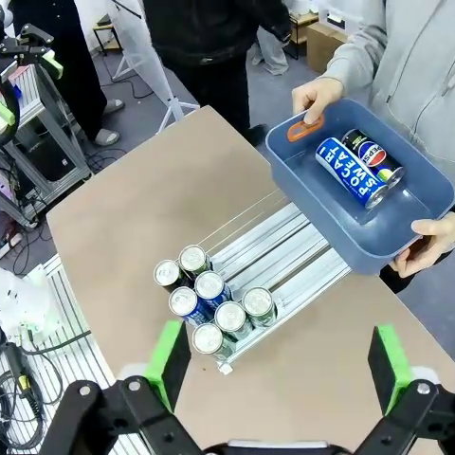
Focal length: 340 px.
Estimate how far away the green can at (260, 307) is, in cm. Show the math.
Real size: about 4.8 cm
Edges: (247, 314), (273, 301)
Size in the image = sqrt((273 - 247)^2 + (314 - 301)^2) = 29 px
Distance = focal length * real size / size in the image = 340 * 4.8 / 29 = 56.3 cm
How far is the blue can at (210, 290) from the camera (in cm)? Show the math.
Real size: about 5.0 cm
Edges: (201, 298), (223, 280)
Size in the image = sqrt((223 - 201)^2 + (298 - 280)^2) = 28 px
Distance = focal length * real size / size in the image = 340 * 5.0 / 28 = 60.7 cm
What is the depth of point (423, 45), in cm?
43.3
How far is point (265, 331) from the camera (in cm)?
67.8
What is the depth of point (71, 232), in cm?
81.2
